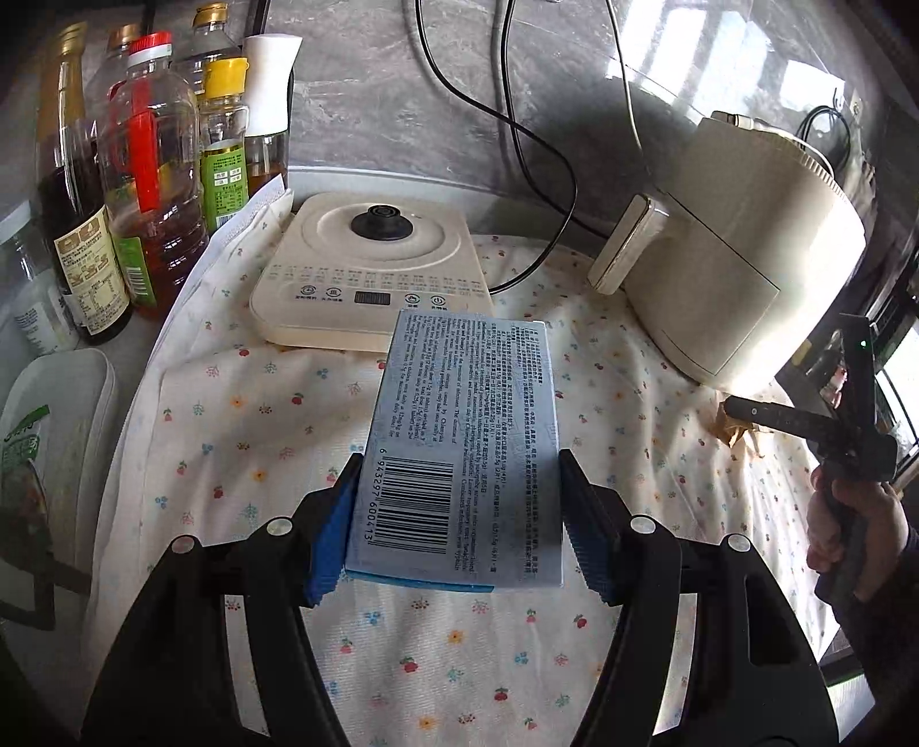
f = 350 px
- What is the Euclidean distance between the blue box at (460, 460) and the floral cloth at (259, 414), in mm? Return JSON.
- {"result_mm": 130}
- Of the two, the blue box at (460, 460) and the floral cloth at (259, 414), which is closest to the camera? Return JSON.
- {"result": "blue box"}
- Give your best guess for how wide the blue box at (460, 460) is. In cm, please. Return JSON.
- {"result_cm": 6.2}
